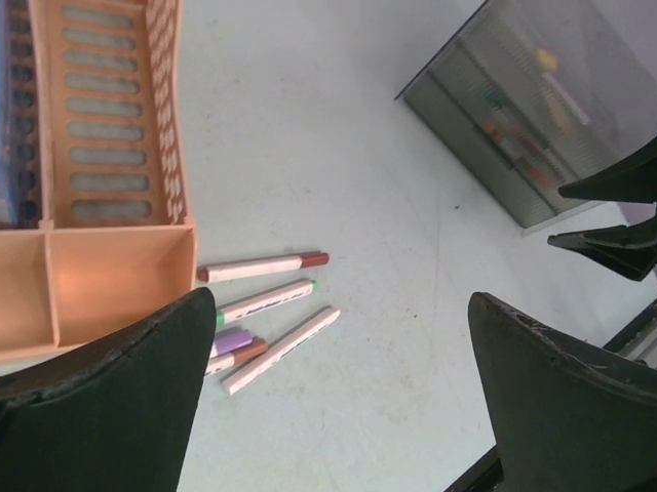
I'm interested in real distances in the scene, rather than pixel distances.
The segment joining the spot at pixel x=601, y=327 and the spot at pixel x=257, y=281 has a length of 495 millimetres.
The spot at pixel x=515, y=139 sits 506 millimetres from the camera.
Between the spot at pixel x=384, y=140 and the spot at pixel x=257, y=281, the greater distance from the camera belongs to the spot at pixel x=384, y=140.
Of the spot at pixel x=601, y=327 and the spot at pixel x=325, y=450, the camera is farther from the spot at pixel x=601, y=327.
